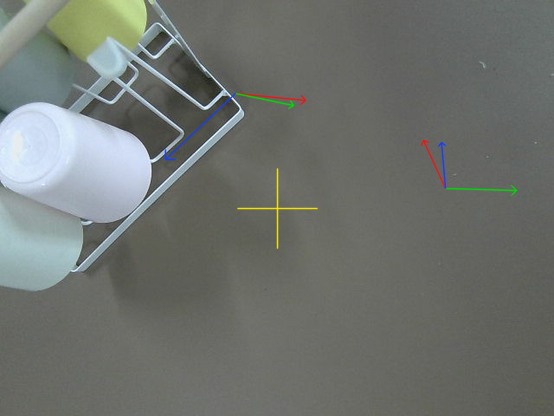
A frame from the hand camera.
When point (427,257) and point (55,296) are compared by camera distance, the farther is point (55,296).
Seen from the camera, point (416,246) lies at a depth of 15 inches.
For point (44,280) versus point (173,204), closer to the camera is point (44,280).
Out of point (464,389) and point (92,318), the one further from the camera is point (92,318).
